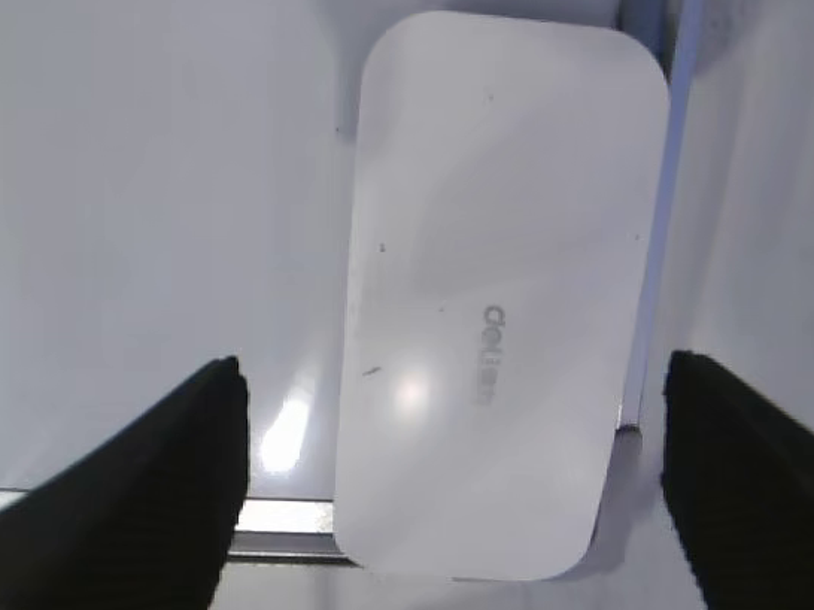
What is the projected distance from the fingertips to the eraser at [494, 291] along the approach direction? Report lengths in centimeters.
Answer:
3.9
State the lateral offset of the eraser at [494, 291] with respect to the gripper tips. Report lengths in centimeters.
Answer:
right by 0.9
